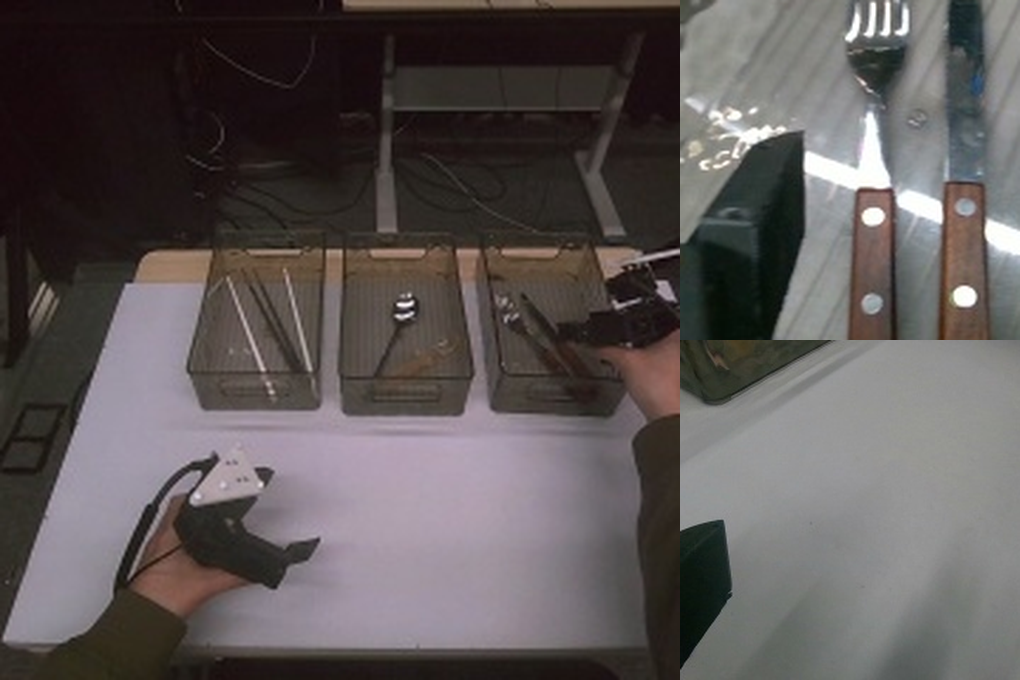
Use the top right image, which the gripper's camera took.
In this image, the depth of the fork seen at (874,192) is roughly 6.6 inches.
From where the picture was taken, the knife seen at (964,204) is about 6.4 inches away.
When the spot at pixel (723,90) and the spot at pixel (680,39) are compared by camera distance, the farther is the spot at pixel (723,90).
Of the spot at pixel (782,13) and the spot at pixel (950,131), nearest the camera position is the spot at pixel (950,131).
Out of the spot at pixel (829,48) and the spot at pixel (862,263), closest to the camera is the spot at pixel (862,263).
